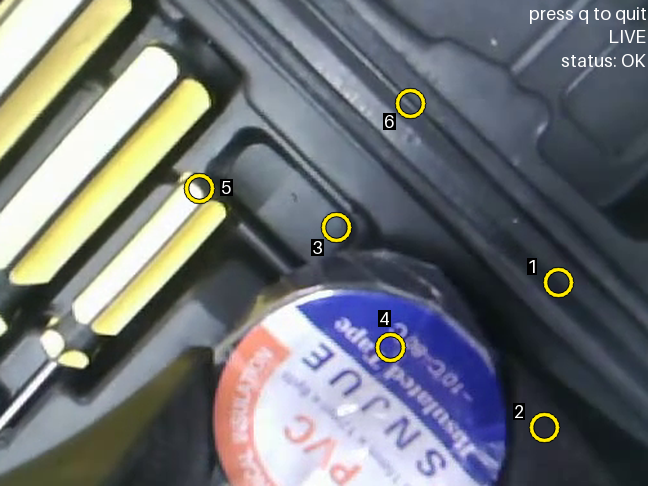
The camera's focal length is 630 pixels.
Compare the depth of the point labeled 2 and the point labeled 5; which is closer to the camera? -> the point labeled 2
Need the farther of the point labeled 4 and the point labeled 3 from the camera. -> the point labeled 3
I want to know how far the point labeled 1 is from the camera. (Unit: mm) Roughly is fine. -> approximately 121 mm
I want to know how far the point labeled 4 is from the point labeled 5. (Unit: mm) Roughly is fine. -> approximately 53 mm
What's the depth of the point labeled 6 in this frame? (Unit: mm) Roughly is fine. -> approximately 120 mm
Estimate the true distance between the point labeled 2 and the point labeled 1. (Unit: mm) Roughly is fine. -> approximately 35 mm
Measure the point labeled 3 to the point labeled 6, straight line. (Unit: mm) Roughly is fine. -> approximately 30 mm
